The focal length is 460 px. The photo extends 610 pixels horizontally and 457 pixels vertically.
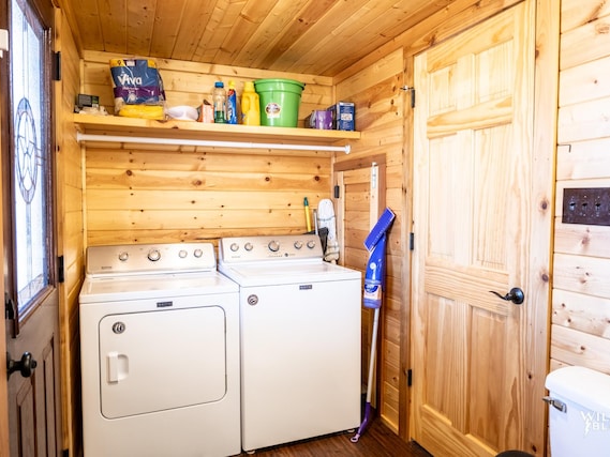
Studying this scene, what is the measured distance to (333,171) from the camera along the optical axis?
319cm

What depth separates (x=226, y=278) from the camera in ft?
8.25

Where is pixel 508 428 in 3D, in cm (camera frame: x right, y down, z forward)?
(80, 79, 181)

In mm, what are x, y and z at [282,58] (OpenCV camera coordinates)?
(-135, -1022, 2779)

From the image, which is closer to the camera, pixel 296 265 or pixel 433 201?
pixel 433 201

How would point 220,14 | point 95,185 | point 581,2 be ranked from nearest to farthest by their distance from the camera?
point 581,2 → point 220,14 → point 95,185

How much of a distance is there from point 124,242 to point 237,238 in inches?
26.0

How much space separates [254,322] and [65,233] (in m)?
0.94

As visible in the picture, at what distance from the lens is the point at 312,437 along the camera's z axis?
2.47 meters

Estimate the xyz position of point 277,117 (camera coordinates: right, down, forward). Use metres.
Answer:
(-0.16, -0.65, 2.69)

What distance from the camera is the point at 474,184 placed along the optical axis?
6.46ft

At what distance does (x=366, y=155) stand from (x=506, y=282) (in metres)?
1.23

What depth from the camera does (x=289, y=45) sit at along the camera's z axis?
2561 mm

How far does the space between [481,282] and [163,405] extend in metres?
1.55

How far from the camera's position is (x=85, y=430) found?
6.85 ft

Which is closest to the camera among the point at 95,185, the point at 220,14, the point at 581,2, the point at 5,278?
the point at 5,278

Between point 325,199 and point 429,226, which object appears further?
point 325,199

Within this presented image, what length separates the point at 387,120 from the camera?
2533 millimetres

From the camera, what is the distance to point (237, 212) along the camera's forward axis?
2.99 metres

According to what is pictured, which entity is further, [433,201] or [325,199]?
[325,199]

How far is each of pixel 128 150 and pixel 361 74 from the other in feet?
4.81

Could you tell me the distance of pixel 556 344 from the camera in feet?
5.22

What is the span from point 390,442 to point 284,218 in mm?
1494
